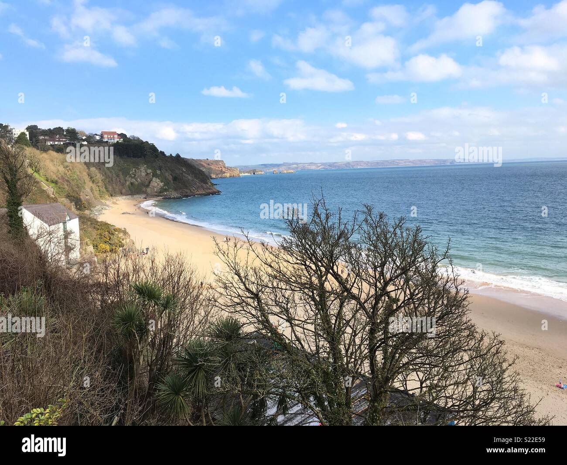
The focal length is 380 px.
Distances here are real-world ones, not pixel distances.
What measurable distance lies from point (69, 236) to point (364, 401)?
71.7 feet

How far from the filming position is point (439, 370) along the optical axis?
9.62m

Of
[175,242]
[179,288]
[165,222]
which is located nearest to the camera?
[179,288]

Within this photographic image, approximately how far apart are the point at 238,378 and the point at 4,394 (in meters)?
4.65

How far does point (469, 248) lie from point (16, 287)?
130 feet

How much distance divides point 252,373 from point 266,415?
1.21m

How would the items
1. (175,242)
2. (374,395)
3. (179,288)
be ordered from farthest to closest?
1. (175,242)
2. (179,288)
3. (374,395)

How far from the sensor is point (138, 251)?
1054 inches

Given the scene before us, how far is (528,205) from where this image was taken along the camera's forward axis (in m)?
71.1

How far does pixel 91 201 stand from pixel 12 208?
49632 mm

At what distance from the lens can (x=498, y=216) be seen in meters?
60.0

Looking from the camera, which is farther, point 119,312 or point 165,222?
point 165,222

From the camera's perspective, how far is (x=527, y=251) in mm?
37500

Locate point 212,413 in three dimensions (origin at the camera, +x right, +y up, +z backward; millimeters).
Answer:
(-2034, -5182, -10766)

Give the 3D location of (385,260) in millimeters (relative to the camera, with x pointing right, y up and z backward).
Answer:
(2857, -780, -10477)

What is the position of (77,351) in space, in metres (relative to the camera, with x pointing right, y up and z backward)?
(-5.15, -2.98, -9.39)

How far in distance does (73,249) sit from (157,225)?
32.6 meters

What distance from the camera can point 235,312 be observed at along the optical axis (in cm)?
1097

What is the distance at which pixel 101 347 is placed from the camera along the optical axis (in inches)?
459

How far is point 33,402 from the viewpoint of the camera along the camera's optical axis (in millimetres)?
6871

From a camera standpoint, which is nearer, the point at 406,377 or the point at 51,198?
the point at 406,377

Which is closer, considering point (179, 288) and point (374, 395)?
point (374, 395)

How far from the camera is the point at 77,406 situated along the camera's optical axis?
7.70 meters
